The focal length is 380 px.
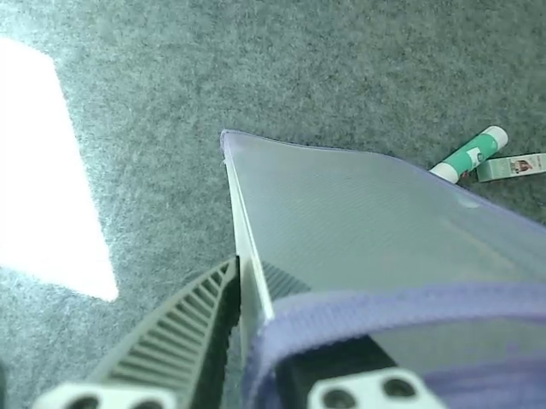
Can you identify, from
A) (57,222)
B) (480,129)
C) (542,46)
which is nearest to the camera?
(57,222)

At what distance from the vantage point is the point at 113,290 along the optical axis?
0.832 ft

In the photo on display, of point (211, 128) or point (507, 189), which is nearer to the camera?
point (211, 128)

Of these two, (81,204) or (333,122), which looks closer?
(81,204)

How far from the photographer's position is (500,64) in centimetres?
34.8

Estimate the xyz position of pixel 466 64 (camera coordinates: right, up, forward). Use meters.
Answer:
(0.170, 0.124, 0.340)

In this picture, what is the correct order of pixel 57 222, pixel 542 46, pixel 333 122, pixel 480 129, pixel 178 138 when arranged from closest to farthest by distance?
pixel 57 222 < pixel 178 138 < pixel 333 122 < pixel 480 129 < pixel 542 46

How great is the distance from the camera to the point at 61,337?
24.3cm

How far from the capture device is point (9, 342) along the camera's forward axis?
0.237m

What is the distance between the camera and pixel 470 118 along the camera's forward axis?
33.2 cm

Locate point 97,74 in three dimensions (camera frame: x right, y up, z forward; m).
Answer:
(-0.123, 0.092, 0.273)

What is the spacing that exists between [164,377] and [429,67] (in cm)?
33.2

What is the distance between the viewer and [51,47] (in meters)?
0.269

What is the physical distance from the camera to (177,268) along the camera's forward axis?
0.264m

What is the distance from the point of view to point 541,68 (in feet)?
1.170

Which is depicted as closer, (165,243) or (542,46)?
(165,243)

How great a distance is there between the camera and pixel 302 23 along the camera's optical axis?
0.313 metres

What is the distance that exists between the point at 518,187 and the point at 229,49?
267 millimetres

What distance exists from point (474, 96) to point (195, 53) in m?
0.238

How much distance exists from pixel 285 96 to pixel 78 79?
0.487ft

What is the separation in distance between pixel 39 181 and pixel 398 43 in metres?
0.297

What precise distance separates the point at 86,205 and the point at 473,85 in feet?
1.071

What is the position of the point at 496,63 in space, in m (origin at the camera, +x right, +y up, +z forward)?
(0.201, 0.127, 0.347)
